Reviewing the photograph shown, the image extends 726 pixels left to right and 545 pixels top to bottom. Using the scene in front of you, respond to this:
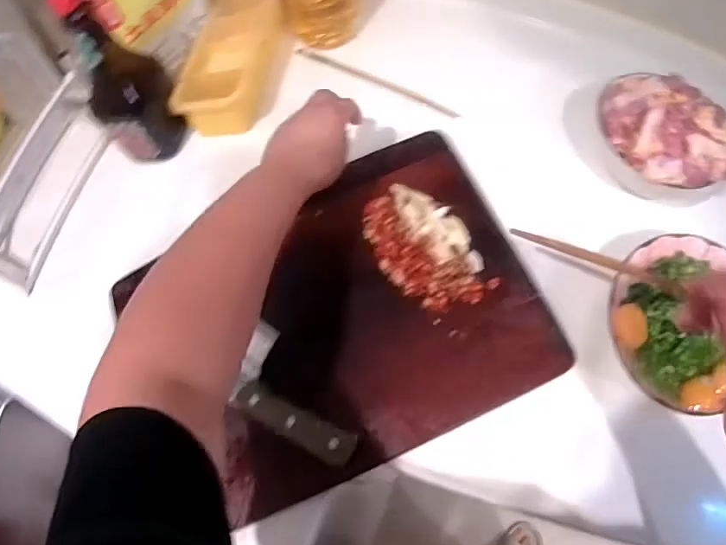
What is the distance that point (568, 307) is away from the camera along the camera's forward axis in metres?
0.459

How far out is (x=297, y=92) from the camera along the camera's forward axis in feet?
2.061

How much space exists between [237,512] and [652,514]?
376mm

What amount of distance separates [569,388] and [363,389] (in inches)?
7.32

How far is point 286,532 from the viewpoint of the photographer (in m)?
0.433

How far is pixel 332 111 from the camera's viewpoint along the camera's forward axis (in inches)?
17.50

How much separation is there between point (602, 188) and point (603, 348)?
189 mm

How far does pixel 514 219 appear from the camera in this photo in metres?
0.513

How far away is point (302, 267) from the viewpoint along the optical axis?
50.9cm

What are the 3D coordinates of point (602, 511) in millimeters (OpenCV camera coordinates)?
(209, 212, 404)

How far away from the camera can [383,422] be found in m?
0.441

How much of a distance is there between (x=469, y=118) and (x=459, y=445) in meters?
0.360

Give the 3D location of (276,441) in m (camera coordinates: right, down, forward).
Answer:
(-0.077, 0.142, 0.438)

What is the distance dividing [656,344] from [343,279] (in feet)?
0.958

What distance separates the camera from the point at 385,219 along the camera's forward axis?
502 millimetres

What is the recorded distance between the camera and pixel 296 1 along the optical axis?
23.41 inches

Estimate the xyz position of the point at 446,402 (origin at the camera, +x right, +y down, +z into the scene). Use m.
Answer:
(0.071, 0.112, 0.445)
